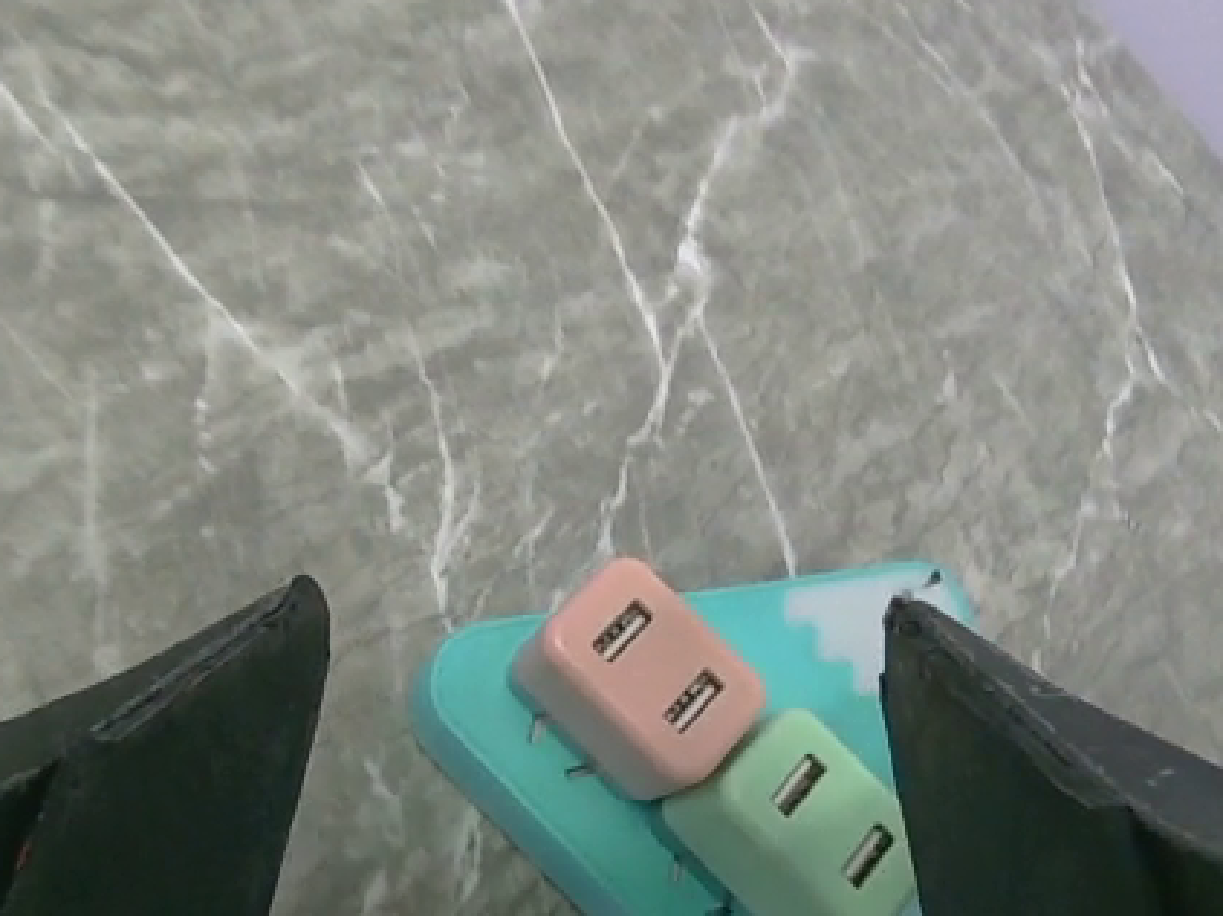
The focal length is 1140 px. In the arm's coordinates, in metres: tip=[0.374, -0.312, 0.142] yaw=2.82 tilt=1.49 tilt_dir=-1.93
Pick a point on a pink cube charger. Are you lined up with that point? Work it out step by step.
Pink cube charger: pixel (628, 671)
Spot straight below the gripper: (377, 862)
Offset right in the image ≈ 0.024 m
Offset up in the image ≈ 0.017 m
Image right, in the arm's axes = (cos(yaw), sin(yaw)) = (cos(2.82), sin(2.82)) = (-0.949, 0.316)
Image up, in the arm's axes = (-sin(yaw), cos(yaw)) = (-0.316, -0.949)
Move = offset right · image right + offset up · image up = 0.024 · (-0.949, 0.316) + 0.017 · (-0.316, -0.949) = (-0.028, -0.009) m
Goal = tip + move = (0.374, -0.312) + (-0.028, -0.009) = (0.346, -0.321) m
Length of the move = √((-0.028)² + (-0.009)²) = 0.029 m
Lined up (within 0.02 m)? 0.029 ≥ 0.02, so no
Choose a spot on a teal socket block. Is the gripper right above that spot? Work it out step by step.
Teal socket block: pixel (796, 824)
Spot straight below the gripper: (377, 862)
Offset right in the image ≈ 0.058 m
Offset up in the image ≈ -0.005 m, ignoring height (the point only appears above the landing spot because of the viewpoint)
Image right, in the arm's axes = (cos(yaw), sin(yaw)) = (cos(2.82), sin(2.82)) = (-0.949, 0.316)
Image up, in the arm's axes = (-sin(yaw), cos(yaw)) = (-0.316, -0.949)
Move = offset right · image right + offset up · image up = 0.058 · (-0.949, 0.316) + (-0.005) · (-0.316, -0.949) = (-0.053, 0.023) m
Goal = tip + move = (0.374, -0.312) + (-0.053, 0.023) = (0.321, -0.289) m
Length of the move = √((-0.053)² + 0.023²) = 0.058 m
Lined up (within 0.02 m)? 0.058 ≥ 0.02, so no
